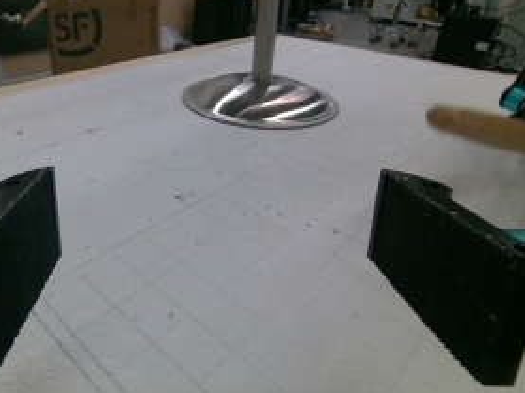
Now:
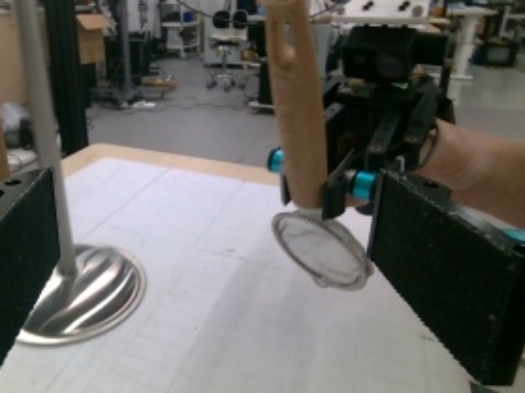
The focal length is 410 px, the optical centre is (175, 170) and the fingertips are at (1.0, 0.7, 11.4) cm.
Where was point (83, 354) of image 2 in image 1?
[278, 136]
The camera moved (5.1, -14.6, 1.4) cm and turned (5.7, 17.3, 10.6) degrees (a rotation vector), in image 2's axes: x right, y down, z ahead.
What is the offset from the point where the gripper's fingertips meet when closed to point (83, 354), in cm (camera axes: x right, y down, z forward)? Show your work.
Match in image 1: (278, 136)
Lens distortion: small
Without the rotation = (278, 136) rotated by (-5.7, -17.3, -10.6) degrees = (149, 171)
Disparity in y = 171 − 354 = -183 px
Pixels from centre = 171 − 170 = 1 px
Depth = (focal length × move down − pixels from centre × move ahead) ÷ disparity = (410 × (-14.6) − 1 × 1.4) ÷ (-183) = (-5986 − 1.4) ÷ (-183) = -5987.4 ÷ (-183) = 32.7 cm
Right of the camera = (x − centre x) × depth ÷ focal length = (83 − 175) × 32.7 ÷ 410 = -7.3 cm
Down from the camera = (y − centre y) × depth ÷ focal length = (354 − 170) × 32.7 ÷ 410 = 14.7 cm
Offset = (right, down, depth) − fingertips = (-7.3, 14.7, 32.7) − (1.0, 0.7, 11.4) = (-8.3, 14.0, 21.3) cm
If I closed now, would that point be between the fingertips? no
